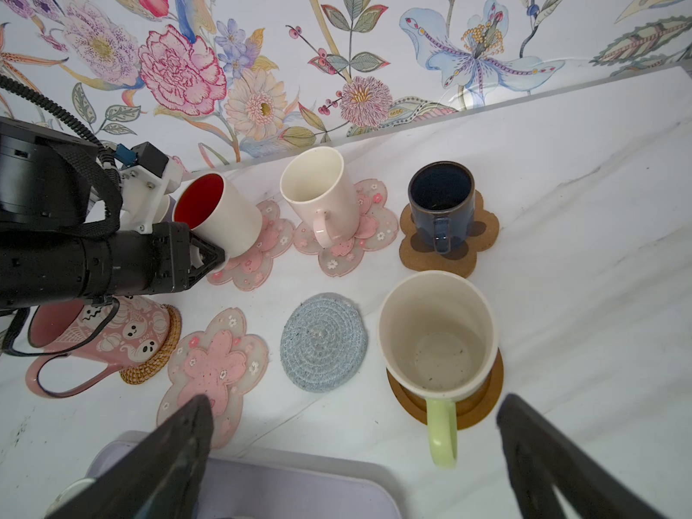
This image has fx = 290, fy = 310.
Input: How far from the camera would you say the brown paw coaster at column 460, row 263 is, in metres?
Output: Roughly 0.33 meters.
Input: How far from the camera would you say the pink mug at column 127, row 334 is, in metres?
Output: Roughly 0.38 meters.
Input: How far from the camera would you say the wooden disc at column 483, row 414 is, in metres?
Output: Roughly 0.26 meters.
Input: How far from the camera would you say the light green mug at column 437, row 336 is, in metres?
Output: Roughly 0.29 meters.
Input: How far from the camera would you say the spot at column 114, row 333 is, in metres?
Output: Roughly 0.36 meters.
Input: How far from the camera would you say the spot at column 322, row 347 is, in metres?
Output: Roughly 0.34 meters.
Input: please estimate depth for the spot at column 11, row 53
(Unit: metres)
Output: Roughly 0.48 meters.
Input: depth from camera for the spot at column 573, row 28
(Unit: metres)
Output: Roughly 0.37 meters.
